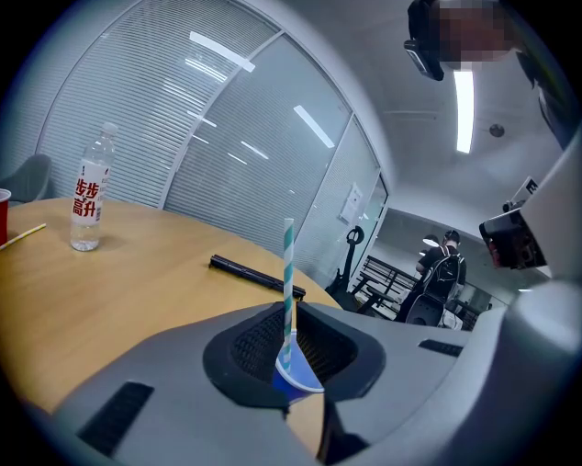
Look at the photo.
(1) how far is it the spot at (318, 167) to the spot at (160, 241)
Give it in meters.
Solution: 1.251
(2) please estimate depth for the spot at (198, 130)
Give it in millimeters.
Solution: 595
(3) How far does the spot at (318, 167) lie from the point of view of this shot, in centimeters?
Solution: 119.6
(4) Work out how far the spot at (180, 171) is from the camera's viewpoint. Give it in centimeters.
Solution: 62.1
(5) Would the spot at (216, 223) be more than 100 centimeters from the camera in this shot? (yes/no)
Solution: No.
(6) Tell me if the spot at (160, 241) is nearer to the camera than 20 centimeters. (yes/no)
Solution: No.
